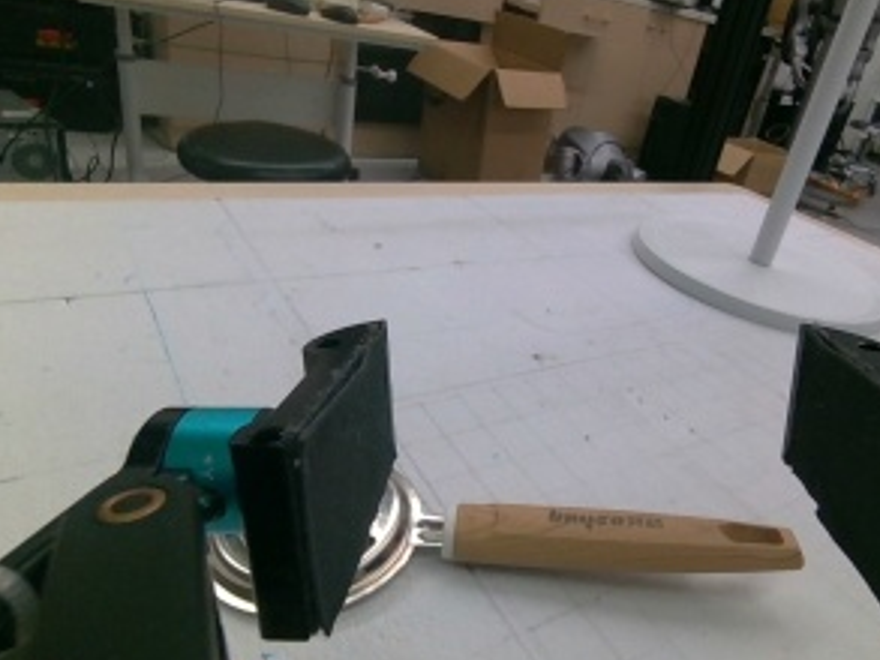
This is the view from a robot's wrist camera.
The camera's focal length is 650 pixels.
narrower than 0.33 in, the wooden handle at pixel x=500, y=535?
No.
Estimate the physical length of the wooden handle at pixel x=500, y=535 from the picture.
4.8 in.
